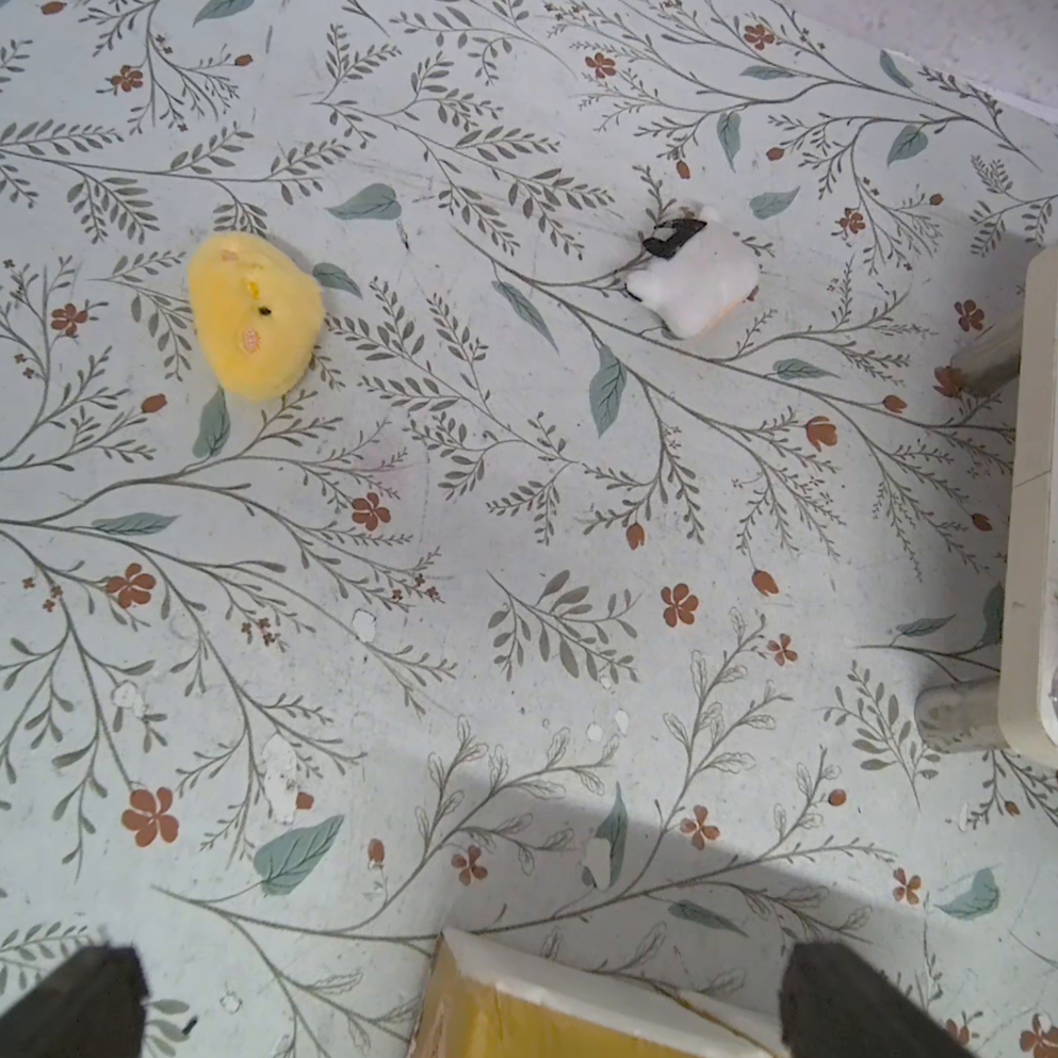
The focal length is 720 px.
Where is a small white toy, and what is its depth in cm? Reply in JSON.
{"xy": [697, 275], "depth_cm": 29.5}
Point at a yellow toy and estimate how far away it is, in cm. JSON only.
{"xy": [257, 302], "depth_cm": 26.1}
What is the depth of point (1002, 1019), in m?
0.259
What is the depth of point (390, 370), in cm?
29.1
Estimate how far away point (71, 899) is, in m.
0.229
